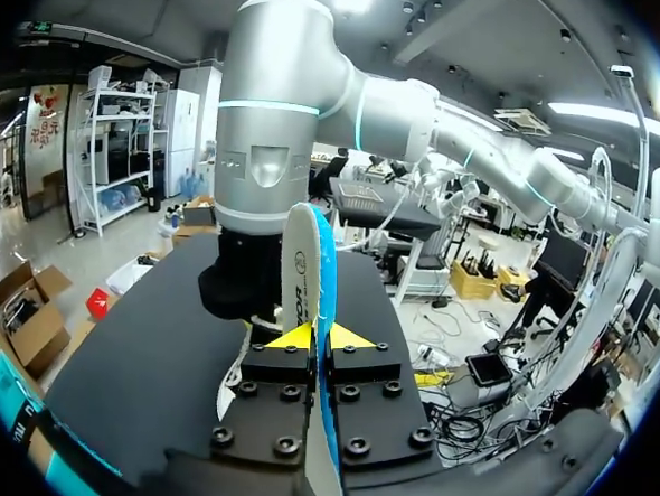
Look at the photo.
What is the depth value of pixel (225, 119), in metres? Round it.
0.16
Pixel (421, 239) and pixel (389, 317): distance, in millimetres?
1066
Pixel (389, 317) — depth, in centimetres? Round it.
56
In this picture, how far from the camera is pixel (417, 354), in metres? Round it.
1.39
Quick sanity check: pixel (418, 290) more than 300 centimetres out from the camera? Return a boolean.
False
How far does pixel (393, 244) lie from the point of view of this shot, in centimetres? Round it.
223
